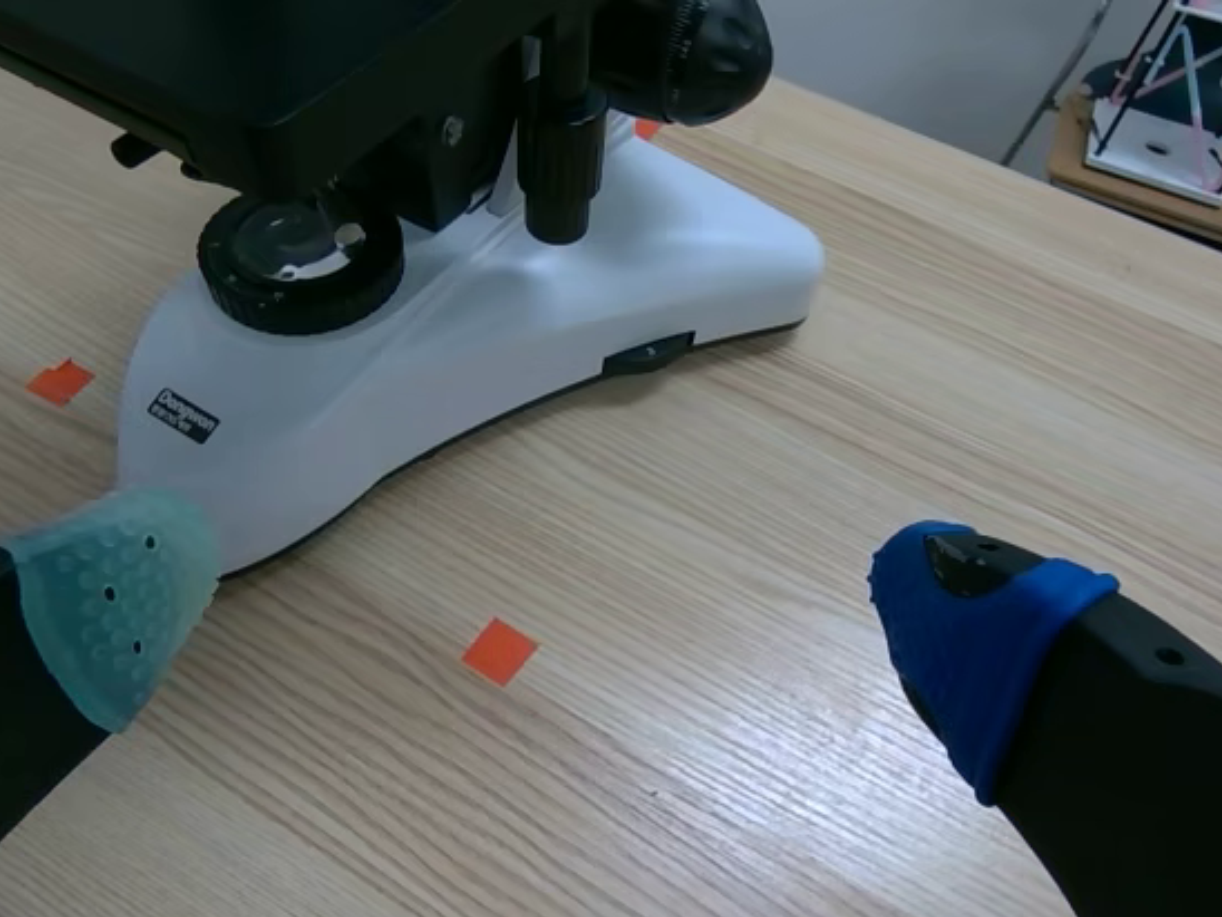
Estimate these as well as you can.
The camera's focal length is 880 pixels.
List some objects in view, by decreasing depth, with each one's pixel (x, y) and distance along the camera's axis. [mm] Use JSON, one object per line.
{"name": "orange tape square", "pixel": [59, 384], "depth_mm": 346}
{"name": "orange tape square", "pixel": [500, 650], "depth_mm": 301}

